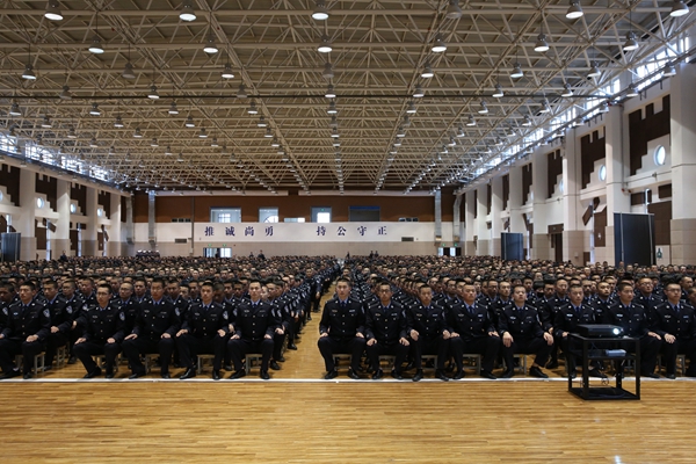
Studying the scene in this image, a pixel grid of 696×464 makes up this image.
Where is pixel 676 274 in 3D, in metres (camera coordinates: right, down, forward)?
(8.19, 1.05, 13.34)

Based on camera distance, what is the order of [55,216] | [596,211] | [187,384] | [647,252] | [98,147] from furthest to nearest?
[55,216]
[98,147]
[596,211]
[647,252]
[187,384]

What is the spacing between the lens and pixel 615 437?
212 inches

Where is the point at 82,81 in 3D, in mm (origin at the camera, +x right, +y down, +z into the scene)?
(-11533, -6536, 23328)

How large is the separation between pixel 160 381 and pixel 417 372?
3.75 m

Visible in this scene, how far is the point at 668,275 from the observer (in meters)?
13.0

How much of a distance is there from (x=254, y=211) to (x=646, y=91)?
39.1 meters

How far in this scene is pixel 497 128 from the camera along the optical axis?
29891 mm

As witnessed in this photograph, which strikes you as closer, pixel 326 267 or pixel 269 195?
pixel 326 267

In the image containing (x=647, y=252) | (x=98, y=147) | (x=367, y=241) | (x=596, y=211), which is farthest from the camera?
(x=367, y=241)

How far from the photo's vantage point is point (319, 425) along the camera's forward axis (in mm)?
5844

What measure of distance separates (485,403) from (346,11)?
11.2 metres

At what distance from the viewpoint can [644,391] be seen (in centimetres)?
712

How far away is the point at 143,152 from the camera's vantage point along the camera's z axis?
36469mm

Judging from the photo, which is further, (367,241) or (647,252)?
(367,241)

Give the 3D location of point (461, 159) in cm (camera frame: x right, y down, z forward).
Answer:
(826, -530, 3916)

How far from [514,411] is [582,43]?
14902mm

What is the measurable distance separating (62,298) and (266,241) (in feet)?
141

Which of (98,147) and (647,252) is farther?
(98,147)

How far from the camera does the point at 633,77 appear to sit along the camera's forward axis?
21.9m

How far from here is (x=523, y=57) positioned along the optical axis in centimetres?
2086

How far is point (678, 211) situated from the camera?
1916 centimetres

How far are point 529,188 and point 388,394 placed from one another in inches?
1212
